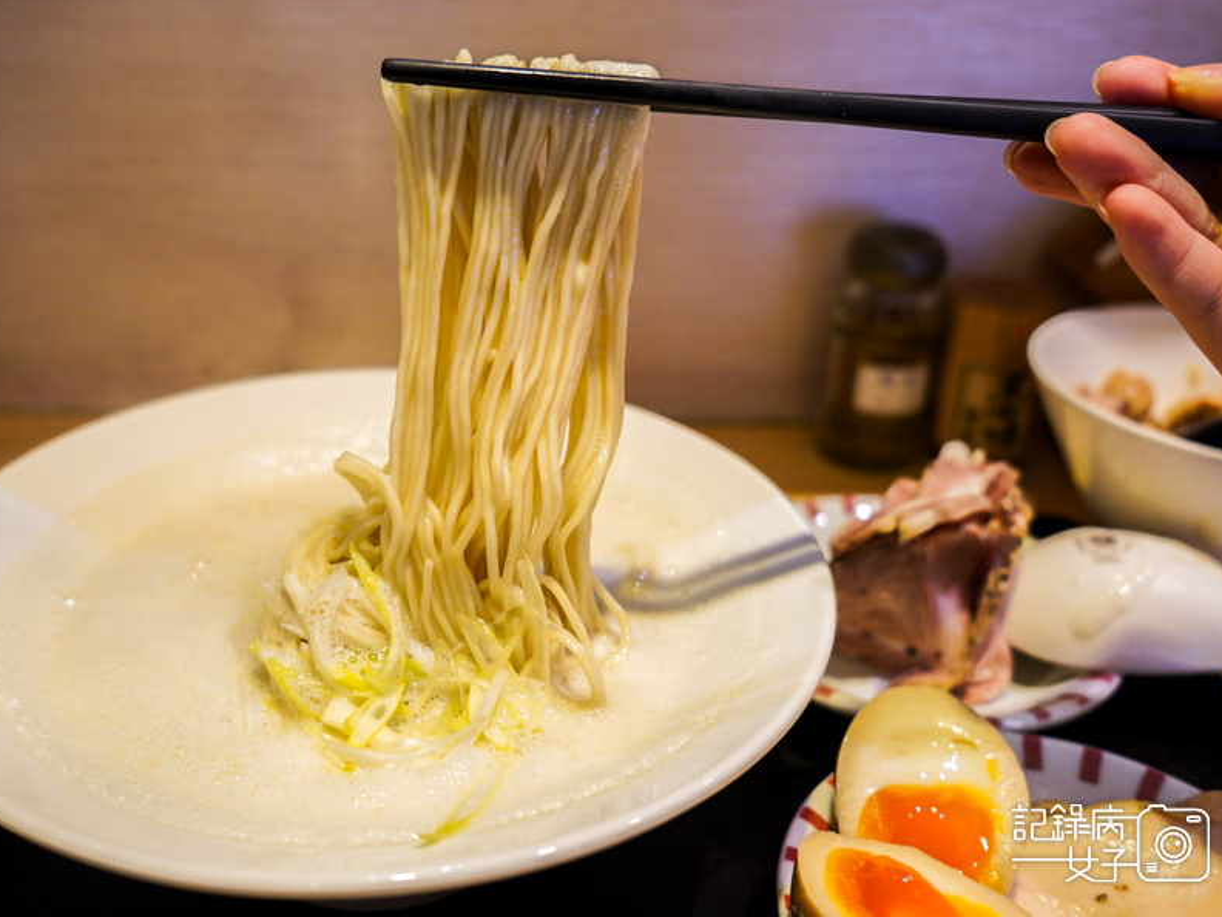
distance from the jar lid near (897, 257) to the soft boiled egg near (931, 781) is roughly 9.2 inches
Lengthwise, the glass spice jar comes in at around 3.9 inches.
The object referred to as the jar lid is roughly 1.6 inches long.
